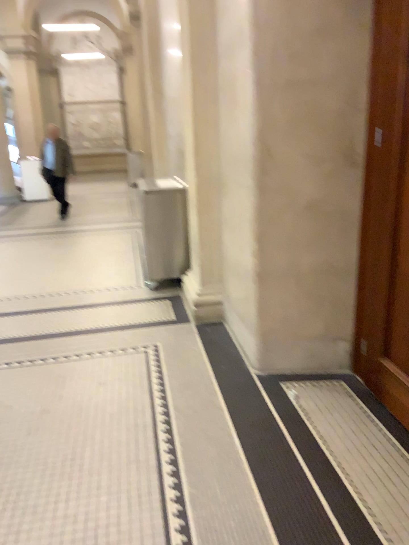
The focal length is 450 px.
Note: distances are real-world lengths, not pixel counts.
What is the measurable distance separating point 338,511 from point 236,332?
5.30ft

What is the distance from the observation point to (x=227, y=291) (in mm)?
3438

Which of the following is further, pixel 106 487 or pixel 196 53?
pixel 196 53

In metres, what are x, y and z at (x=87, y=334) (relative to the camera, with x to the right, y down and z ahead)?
(-0.95, 0.51, 3.65)

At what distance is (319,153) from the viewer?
8.30 ft

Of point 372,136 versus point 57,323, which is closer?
point 372,136

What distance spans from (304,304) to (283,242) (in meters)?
0.42

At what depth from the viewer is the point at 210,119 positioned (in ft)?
11.2

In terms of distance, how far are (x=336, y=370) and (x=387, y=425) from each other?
563mm

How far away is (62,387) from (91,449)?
2.28ft

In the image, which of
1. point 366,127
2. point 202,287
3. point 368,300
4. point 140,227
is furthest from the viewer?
point 140,227

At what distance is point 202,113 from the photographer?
11.6ft

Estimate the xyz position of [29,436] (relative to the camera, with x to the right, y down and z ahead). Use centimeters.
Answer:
(-93, 88, 240)

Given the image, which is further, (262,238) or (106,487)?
(262,238)

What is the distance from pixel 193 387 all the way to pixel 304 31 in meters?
2.10

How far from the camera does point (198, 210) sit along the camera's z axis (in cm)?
384

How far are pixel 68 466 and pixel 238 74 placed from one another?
2327 mm

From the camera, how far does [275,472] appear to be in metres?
2.07

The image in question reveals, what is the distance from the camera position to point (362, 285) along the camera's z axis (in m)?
2.68

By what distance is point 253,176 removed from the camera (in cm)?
262

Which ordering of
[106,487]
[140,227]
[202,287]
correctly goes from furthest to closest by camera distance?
[140,227] > [202,287] > [106,487]

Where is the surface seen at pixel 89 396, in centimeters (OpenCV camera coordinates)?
(-70, 76, 276)

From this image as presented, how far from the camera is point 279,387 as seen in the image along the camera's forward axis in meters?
2.77
